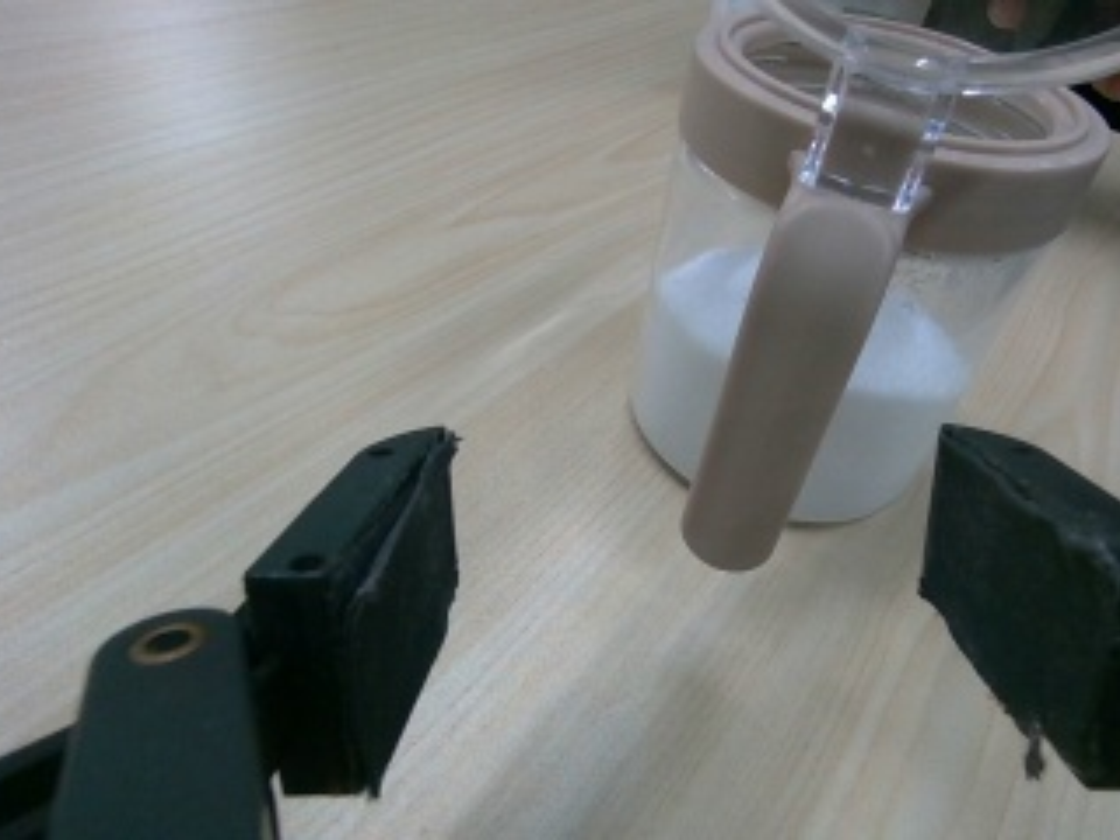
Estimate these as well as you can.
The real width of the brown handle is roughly 16 mm.
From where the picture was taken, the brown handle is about 103 mm away.
